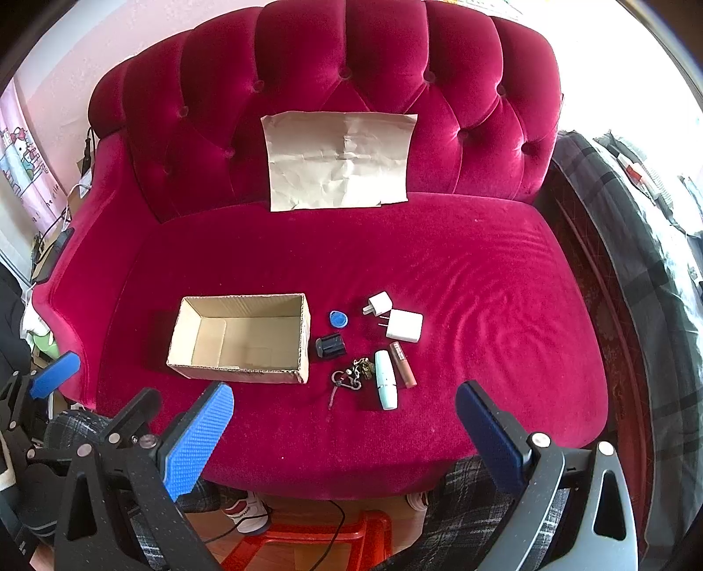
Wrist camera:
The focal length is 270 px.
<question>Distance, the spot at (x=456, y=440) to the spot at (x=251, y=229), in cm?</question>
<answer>54.8 centimetres</answer>
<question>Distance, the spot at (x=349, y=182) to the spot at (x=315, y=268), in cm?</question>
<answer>22.0 centimetres</answer>
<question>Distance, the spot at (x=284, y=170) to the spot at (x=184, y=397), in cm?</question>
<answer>48.6 centimetres</answer>
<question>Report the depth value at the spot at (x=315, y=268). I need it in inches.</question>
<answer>18.7 inches</answer>
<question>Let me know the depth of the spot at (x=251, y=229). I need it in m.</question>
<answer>0.533 metres</answer>
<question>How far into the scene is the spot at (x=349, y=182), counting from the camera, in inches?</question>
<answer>21.4 inches</answer>
